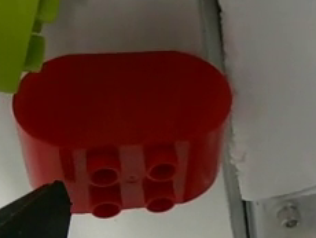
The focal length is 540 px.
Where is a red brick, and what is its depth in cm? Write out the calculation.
Pixel: (124, 132)
Endpoints: (20, 138), (224, 131)
Apparent span = sqrt((224 - 20)**2 + (138 - 131)**2) = 204 px
Real span ~ 5.6 cm
Depth = focal length * real span / apparent span = 540 * 5.6 / 204 = 14.8 cm
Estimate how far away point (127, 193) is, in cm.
15.8
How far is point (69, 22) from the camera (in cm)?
15.7
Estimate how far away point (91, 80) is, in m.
0.160
